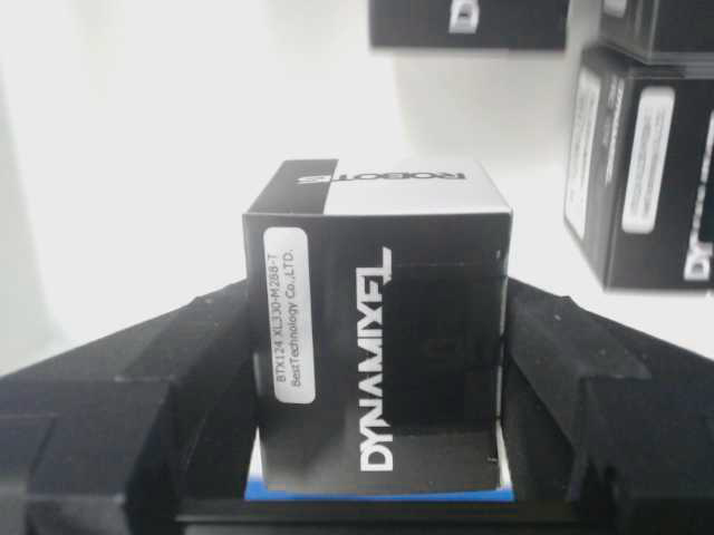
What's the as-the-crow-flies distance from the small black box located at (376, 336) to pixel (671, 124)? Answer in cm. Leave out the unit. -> 10.5
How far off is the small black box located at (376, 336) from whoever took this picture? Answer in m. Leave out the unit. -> 0.126
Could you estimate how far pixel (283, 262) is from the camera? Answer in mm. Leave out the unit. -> 122
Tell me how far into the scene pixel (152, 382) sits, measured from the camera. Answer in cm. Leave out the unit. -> 9.2
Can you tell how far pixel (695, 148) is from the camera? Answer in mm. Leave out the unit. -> 183
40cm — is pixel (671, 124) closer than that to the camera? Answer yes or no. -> yes
